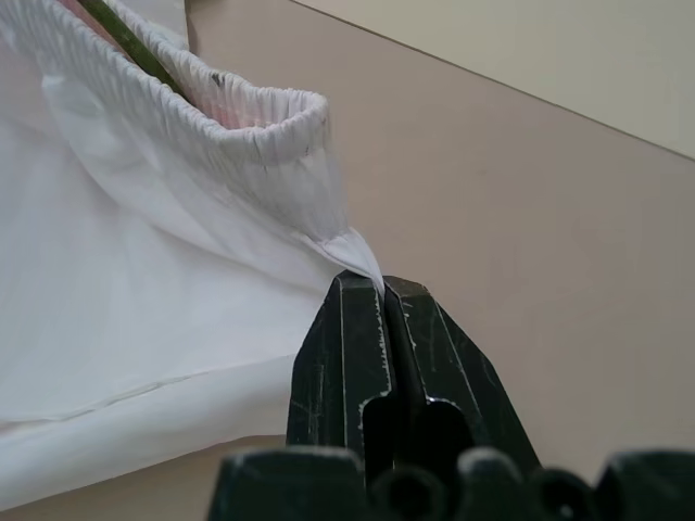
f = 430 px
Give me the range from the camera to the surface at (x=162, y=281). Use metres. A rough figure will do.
0.16 m
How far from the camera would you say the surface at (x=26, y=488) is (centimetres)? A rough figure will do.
14 cm
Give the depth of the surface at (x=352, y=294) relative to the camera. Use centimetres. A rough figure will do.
8 cm
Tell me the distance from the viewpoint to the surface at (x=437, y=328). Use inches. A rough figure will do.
3 in
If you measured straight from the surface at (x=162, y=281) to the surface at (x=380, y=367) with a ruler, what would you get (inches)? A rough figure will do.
5 in
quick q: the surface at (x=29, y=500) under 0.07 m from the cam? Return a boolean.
false
